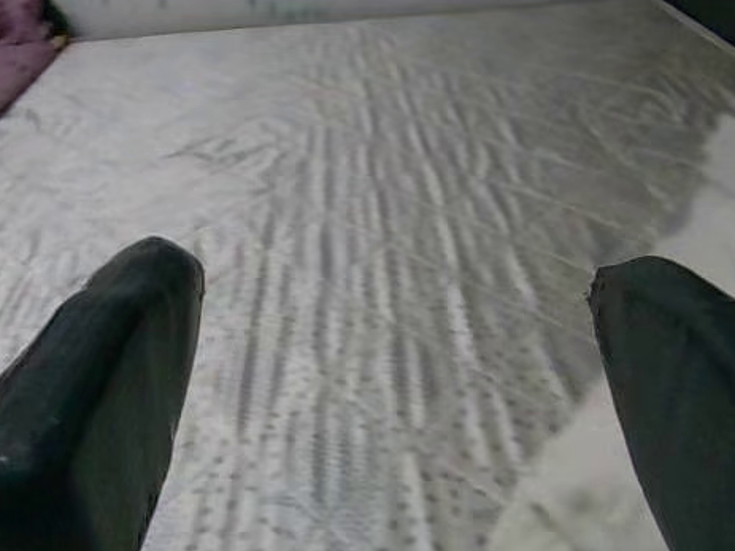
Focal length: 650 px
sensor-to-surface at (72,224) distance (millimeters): 783
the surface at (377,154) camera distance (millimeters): 874
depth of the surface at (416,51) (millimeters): 1154
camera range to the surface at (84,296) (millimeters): 77
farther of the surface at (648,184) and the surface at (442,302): surface at (648,184)
